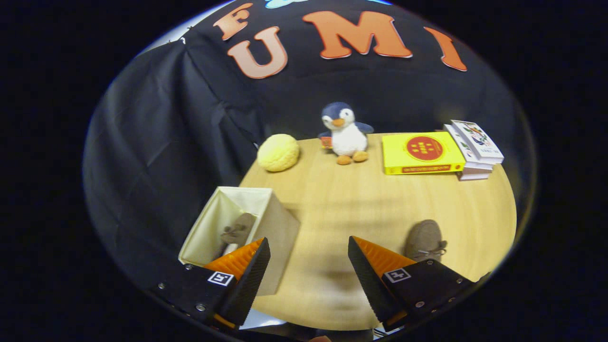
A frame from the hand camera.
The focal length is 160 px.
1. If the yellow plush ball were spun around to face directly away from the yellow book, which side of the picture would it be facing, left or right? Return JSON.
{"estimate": "left"}
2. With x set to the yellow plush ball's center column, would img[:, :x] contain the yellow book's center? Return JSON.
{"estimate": "no"}
